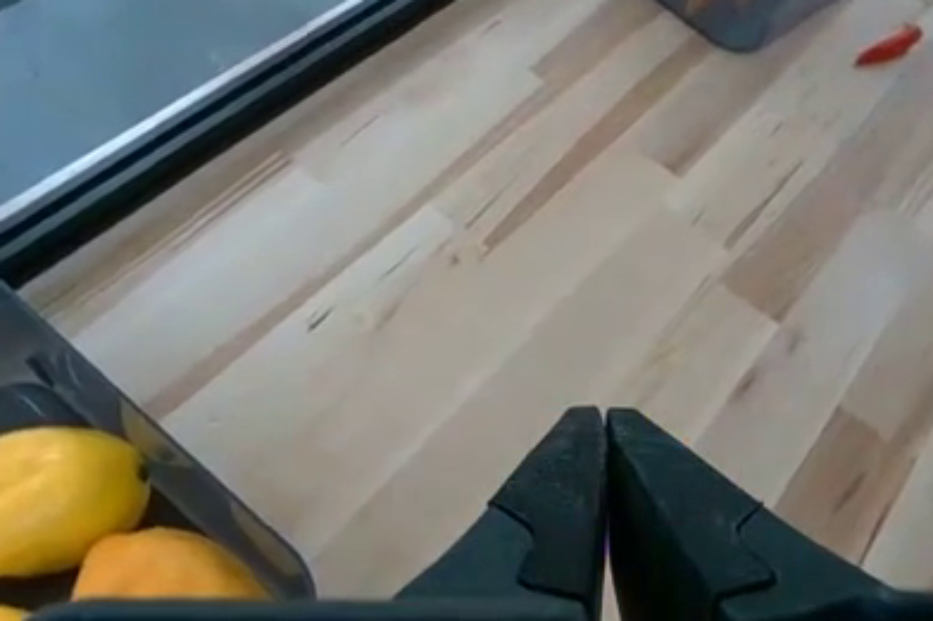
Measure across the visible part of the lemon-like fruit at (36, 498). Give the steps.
True span ≈ 4.9 cm
Endpoints: (28, 429), (46, 573)
Span in the image = √((46 − 28)² + (573 − 429)²) = 145 px
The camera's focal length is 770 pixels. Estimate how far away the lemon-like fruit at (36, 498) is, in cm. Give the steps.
Depth = focal length × true span ÷ span in the image = 770 × 4.9 ÷ 145 = 26.0 cm
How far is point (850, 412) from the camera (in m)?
0.37
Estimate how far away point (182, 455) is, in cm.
24.1
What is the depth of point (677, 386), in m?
0.37
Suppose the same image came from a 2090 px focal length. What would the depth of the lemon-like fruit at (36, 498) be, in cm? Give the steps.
Depth = focal length × true span ÷ span in the image = 2090 × 4.9 ÷ 145 = 70.6 cm
